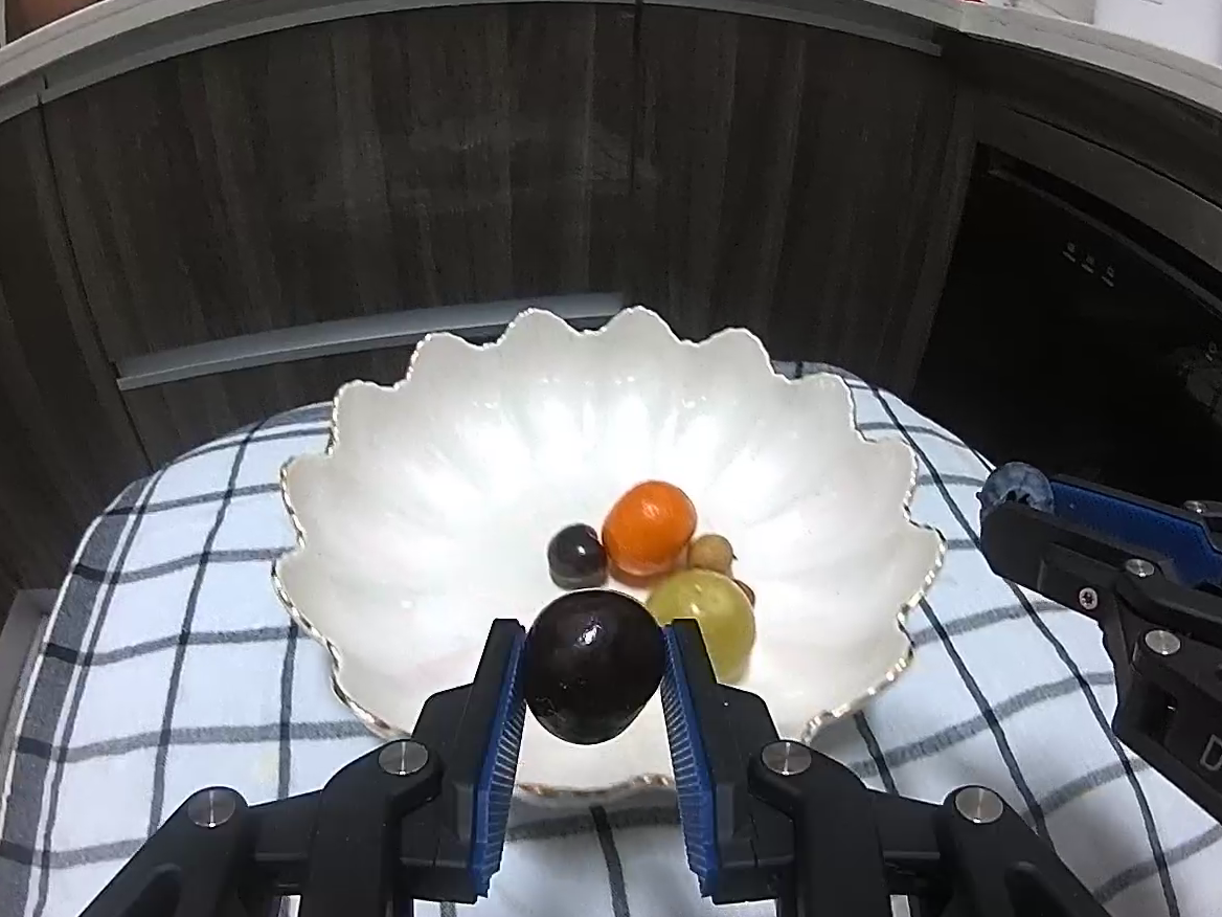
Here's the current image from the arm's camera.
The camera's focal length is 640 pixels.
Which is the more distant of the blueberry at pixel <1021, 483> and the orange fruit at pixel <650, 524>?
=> orange fruit
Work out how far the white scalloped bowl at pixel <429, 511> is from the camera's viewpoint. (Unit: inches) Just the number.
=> 12.5
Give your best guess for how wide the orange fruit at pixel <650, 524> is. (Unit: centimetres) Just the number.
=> 3.7
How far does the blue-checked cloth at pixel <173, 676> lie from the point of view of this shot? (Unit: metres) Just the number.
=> 0.241
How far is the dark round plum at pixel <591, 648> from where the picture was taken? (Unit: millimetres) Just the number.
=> 108
